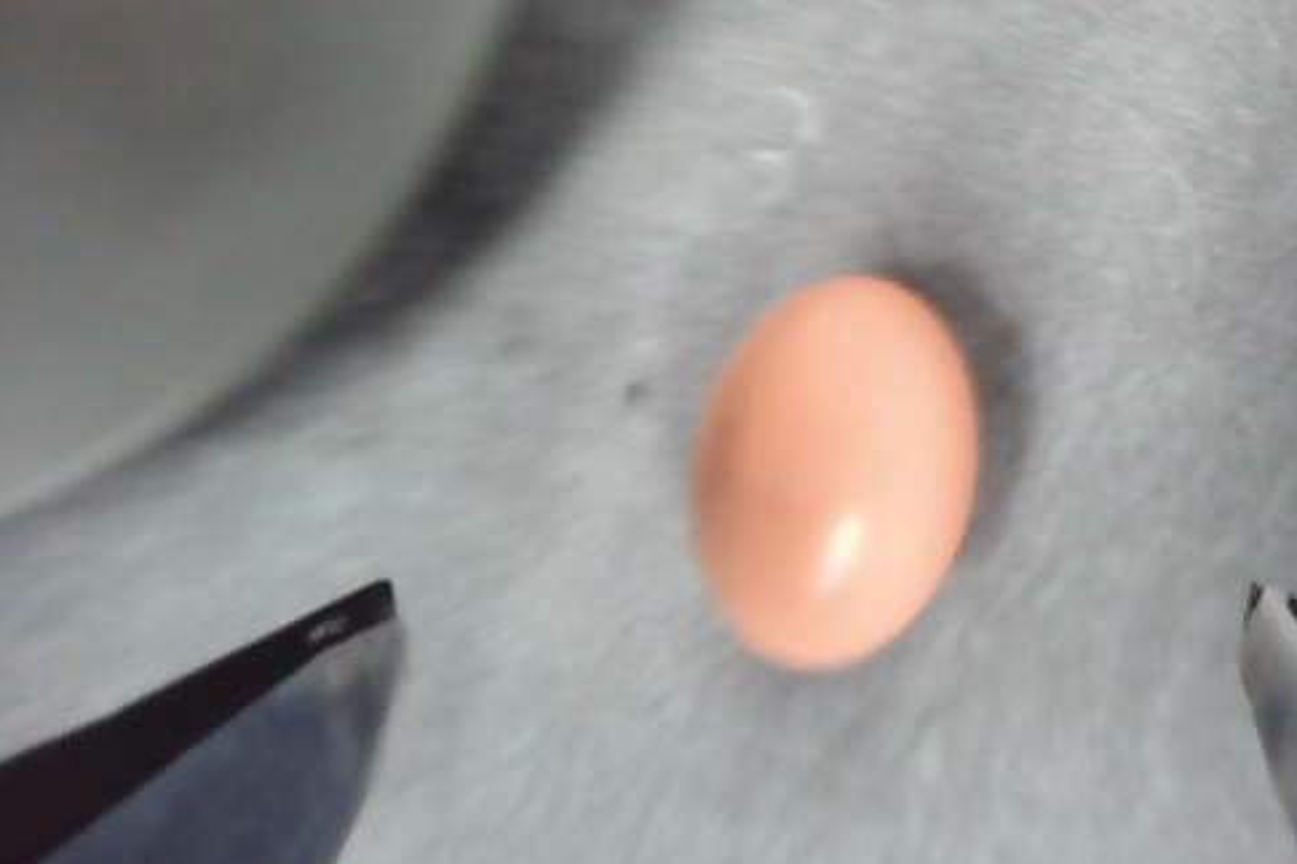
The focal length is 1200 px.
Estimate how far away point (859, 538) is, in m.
0.174
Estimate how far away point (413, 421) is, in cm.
21.7
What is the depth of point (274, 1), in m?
0.150
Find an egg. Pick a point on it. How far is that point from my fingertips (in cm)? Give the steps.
Where the fingertips would meet: at (827, 614), depth ~ 13.4 cm
Egg: at (841, 423), depth ~ 17.4 cm
Forward = object depth - fingertip depth = 17.4 - 13.4 = 4.0 cm
Right of the fingertips ~ 0.2 cm
Down from the fingertips ~ -2.0 cm
Total distance = sqrt(forward**2 + right**2 + down**2) = sqrt(4.0**2 + 0.2**2 + (-2.0)**2) = 4.5 cm
